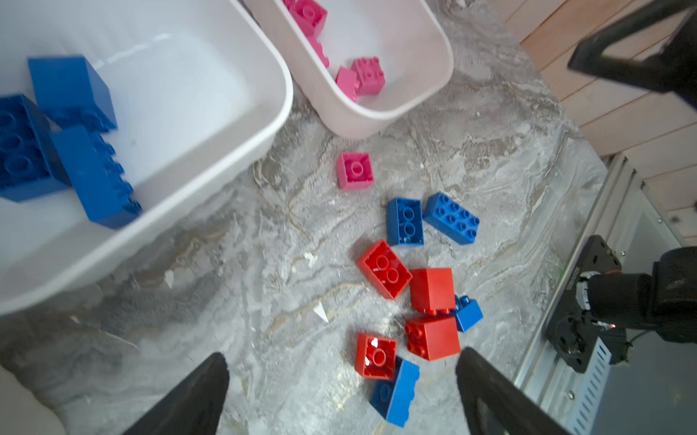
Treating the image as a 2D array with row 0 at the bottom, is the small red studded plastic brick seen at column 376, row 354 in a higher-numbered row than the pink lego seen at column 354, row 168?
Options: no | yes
no
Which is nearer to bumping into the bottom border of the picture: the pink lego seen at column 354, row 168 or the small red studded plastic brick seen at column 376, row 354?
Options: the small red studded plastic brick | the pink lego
the small red studded plastic brick
